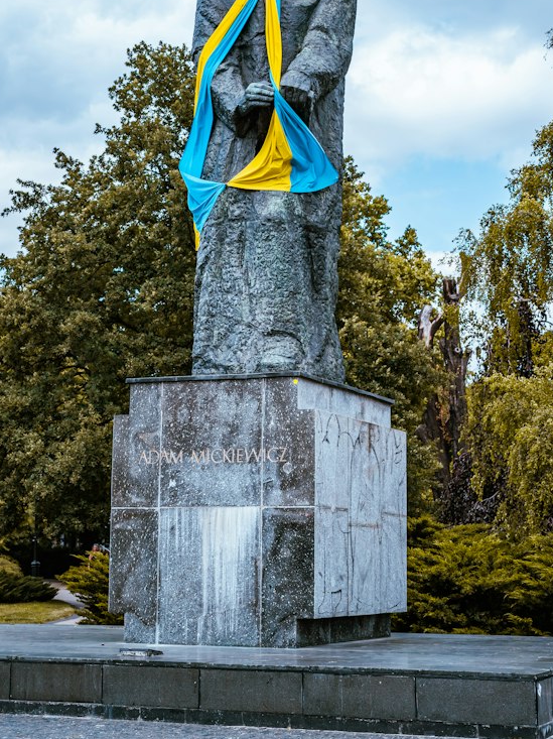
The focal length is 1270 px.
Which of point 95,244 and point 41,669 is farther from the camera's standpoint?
point 95,244

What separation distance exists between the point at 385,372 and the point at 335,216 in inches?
606

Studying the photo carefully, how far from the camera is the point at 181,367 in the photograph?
24.7 metres

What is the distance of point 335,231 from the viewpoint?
10.4 m

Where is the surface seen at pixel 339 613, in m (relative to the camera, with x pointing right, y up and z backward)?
(0.45, -1.73, -9.13)

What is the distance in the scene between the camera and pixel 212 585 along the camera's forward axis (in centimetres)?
888

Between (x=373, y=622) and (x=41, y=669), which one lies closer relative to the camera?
(x=41, y=669)

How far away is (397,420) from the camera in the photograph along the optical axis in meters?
25.8

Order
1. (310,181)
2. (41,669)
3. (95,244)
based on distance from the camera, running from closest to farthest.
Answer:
(41,669) → (310,181) → (95,244)

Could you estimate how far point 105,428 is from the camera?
82.5 feet

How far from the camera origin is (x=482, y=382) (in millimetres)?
16909

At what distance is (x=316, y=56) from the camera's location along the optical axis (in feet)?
32.3

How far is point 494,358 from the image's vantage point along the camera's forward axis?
18.4 meters

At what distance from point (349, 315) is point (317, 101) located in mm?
16867

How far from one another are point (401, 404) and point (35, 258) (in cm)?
828

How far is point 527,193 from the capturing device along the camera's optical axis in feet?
59.0

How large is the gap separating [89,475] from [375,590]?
1583 cm

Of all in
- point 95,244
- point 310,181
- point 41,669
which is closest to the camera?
point 41,669

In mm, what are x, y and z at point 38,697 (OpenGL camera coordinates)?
(-1426, -1958, -7692)

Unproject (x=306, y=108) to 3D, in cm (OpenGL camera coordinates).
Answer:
(24, 203, -976)

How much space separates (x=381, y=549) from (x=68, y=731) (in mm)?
3667

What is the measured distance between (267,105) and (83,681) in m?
4.63
